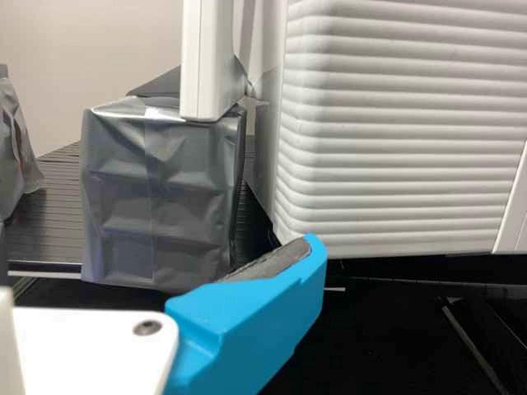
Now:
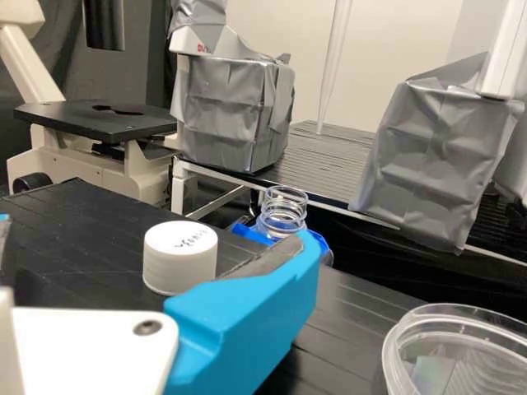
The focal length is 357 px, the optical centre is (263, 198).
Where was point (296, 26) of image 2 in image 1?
[55, 20]
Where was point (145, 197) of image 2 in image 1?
out of view
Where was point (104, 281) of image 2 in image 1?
out of view
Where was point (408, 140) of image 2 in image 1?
[122, 184]
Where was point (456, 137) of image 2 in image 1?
[175, 173]
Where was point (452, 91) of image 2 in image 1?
[151, 116]
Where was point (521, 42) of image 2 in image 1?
[209, 45]
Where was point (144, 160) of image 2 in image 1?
out of view
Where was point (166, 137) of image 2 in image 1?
out of view
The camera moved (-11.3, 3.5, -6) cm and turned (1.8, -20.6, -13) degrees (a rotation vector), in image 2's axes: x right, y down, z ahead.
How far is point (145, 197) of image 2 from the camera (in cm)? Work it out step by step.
Match in image 1: out of view, so can't triangulate
Estimated depth ≈ 43.7 cm
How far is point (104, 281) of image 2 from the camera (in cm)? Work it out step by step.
Match in image 1: out of view, so can't triangulate
Estimated depth ≈ 18.9 cm
